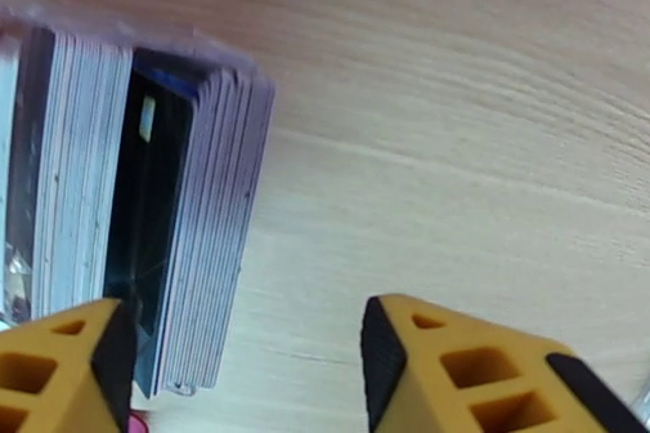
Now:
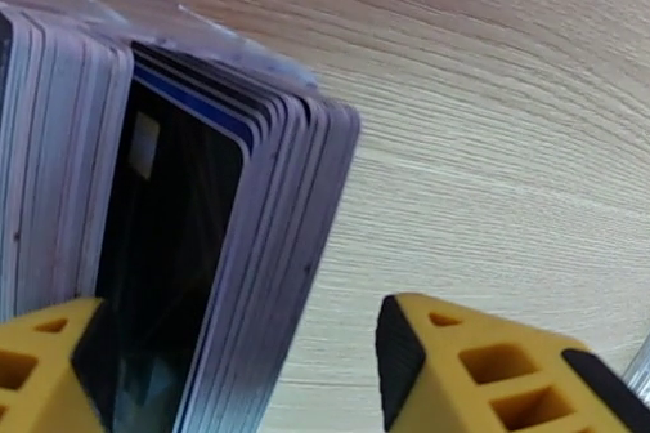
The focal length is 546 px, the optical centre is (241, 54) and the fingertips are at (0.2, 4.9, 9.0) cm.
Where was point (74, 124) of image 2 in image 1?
[94, 103]
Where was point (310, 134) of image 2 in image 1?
[238, 94]
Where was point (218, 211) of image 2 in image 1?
[183, 155]
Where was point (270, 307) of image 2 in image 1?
[223, 224]
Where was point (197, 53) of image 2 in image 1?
[173, 49]
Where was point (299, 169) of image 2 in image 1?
[232, 119]
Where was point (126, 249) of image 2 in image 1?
[139, 191]
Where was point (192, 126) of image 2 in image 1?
[171, 99]
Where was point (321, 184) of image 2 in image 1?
[250, 131]
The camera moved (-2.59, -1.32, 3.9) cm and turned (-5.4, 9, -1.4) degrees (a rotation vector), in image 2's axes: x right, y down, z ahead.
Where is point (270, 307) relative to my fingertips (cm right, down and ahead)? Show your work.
Match in image 1: (223, 224)
Lens distortion: too large to triangulate
Depth ≈ 8.0 cm
Right of the camera ≈ 0.5 cm
Down from the camera ≈ 4.1 cm
From the fingertips = (right, down, depth) − fingertips = (0.5, 4.1, 8.0) − (0.2, 4.9, 9.0) = (0.3, -0.8, -1.0) cm
Between the fingers? maybe
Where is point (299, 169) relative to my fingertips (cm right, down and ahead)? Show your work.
Match in image 1: (232, 119)
Lens distortion: small
Corrected for the turn = (232, 119) rotated by (5.4, -9, 1.4) degrees = (145, 66)
Parallax in x = 145 − 299 = -154 px
Pixels from centre = 145 − 241 = -96 px
Depth = (focal length × move right − pixels from centre × move ahead) / parallax = (546 × (-2.59) − (-96) × 3.9) / (-154) = (-1414.14 − (-374.4)) / (-154) = -1039.74 / (-154) = 6.8 cm
Right of the camera = (x − centre x) × depth / focal length = (299 − 241) × 6.8 / 546 = 0.7 cm
Down from the camera = (y − centre y) × depth / focal length = (169 − 54) × 6.8 / 546 = 1.4 cm
From the fingertips = (right, down, depth) − fingertips = (0.7, 1.4, 6.8) − (0.2, 4.9, 9.0) = (0.5, -3.5, -2.2) cm
Between the fingers? no
